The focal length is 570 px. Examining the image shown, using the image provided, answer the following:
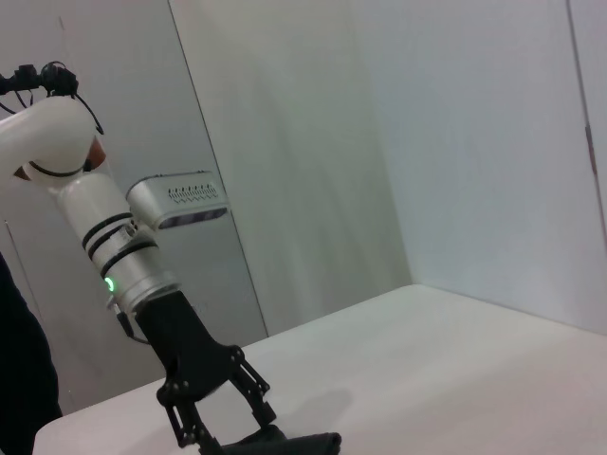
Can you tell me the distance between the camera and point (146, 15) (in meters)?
1.789

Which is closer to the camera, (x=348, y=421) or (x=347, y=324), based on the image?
(x=348, y=421)

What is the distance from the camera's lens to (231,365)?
1.698 ft

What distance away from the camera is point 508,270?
71.9cm

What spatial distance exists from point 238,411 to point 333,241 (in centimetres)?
79.4

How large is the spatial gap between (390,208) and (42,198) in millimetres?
1125

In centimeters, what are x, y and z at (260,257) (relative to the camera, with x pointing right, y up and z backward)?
(-16.4, -9.4, -190.8)

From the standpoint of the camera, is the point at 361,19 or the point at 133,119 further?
the point at 133,119

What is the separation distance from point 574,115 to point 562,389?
0.263 metres

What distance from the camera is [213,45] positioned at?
5.612 ft

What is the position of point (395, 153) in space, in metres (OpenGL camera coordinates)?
(0.132, 0.118, -0.886)

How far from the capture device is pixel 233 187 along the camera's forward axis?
6.342ft

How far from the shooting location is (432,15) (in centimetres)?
72.2

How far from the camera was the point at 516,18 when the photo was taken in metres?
0.603

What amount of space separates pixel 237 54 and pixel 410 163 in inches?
34.63

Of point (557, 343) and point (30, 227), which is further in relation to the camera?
point (30, 227)

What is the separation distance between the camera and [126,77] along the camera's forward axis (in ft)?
5.892
